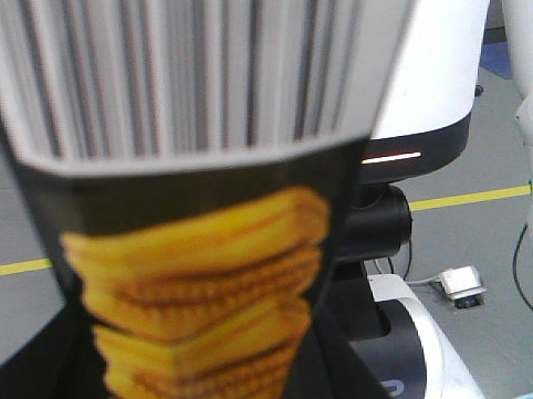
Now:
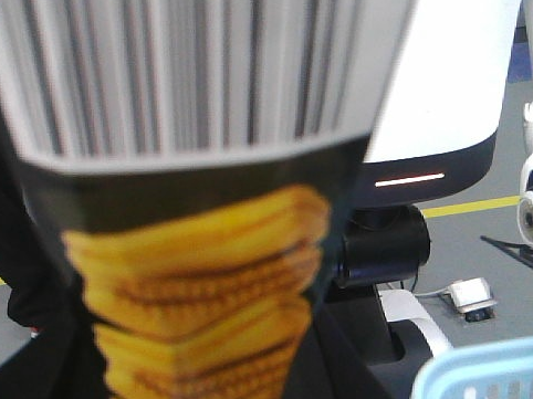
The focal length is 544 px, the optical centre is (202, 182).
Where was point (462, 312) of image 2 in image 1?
[453, 299]
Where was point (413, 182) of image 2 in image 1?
[392, 160]
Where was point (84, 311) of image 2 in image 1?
on the gripper
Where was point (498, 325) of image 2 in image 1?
[487, 311]
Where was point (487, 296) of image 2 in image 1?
[476, 284]
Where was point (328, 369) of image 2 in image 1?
on the gripper
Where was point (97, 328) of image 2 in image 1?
on the gripper
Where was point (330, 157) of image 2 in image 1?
on the gripper
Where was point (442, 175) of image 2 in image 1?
[420, 153]
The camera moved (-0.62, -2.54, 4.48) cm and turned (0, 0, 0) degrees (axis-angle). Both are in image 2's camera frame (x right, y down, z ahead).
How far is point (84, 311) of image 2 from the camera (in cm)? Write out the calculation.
In image 1: it moves with the camera, so can't triangulate
Depth ≈ 7.3 cm
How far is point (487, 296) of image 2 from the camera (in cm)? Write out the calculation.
In image 1: (476, 284)
Lens distortion: small
Corrected for the turn = (476, 284) rotated by (0, 0, 0) degrees = (476, 284)
Disparity in y = 284 - 296 = -12 px
Pixels from centre = 284 - 182 = 102 px
Depth = (focal length * move down - pixels from centre * move ahead) / disparity = (544 * (-2.54) - 102 * 4.48) / (-12) = (-1381.76 - 456.96) / (-12) = -1838.72 / (-12) = 153.2 cm
